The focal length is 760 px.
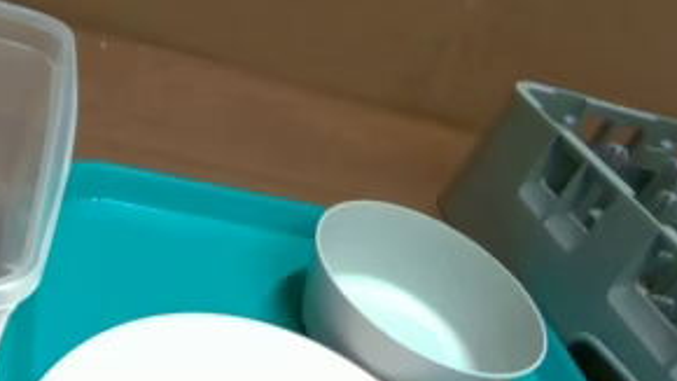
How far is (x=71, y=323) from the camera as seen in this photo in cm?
31.8

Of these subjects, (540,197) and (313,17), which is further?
(313,17)

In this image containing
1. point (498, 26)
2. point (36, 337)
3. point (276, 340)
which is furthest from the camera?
point (498, 26)

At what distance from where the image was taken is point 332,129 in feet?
1.97

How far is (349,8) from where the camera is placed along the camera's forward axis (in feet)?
2.04

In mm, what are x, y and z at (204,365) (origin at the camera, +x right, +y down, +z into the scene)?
(-56, 73, 313)

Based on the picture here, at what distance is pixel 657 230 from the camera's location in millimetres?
418

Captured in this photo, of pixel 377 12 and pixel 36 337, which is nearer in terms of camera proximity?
pixel 36 337

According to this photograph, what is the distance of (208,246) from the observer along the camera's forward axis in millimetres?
405

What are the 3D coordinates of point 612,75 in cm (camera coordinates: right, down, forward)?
(24.2, -10.4, 72.5)

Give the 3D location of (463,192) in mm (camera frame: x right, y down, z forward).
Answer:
(85, 1, 554)

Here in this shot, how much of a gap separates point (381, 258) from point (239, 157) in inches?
5.19

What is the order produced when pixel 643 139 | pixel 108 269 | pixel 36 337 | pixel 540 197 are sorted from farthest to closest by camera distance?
pixel 643 139
pixel 540 197
pixel 108 269
pixel 36 337

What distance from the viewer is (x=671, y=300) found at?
410mm

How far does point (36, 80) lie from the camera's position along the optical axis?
0.31 metres

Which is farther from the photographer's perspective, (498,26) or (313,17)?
(498,26)

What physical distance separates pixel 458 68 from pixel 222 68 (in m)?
0.21

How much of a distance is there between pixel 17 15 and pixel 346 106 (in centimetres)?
37.5

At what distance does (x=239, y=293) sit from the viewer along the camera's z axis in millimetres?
385

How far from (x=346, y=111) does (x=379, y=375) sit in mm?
335

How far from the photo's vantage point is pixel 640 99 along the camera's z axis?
74.7 centimetres

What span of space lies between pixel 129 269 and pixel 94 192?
5.6 centimetres

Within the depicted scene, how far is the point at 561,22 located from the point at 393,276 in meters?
0.35
